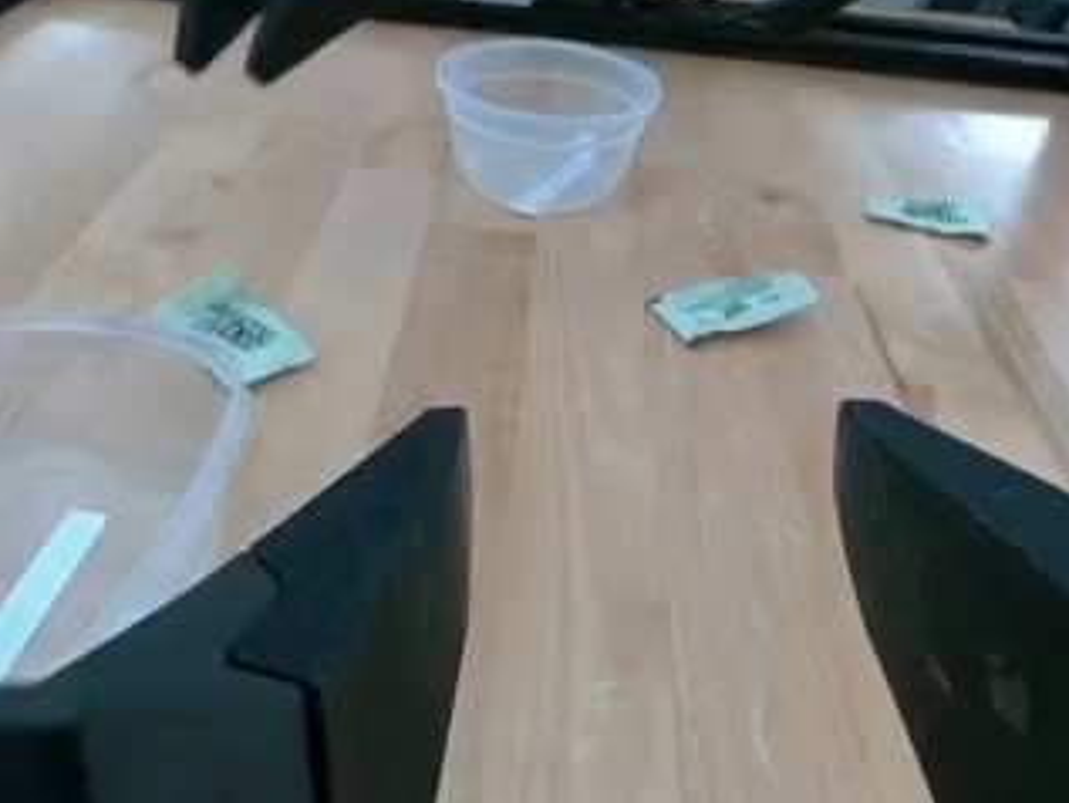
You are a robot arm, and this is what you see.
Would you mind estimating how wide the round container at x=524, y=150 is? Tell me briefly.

I'd put it at 0.089 metres.

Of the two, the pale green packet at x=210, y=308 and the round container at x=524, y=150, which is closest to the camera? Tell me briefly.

The pale green packet.

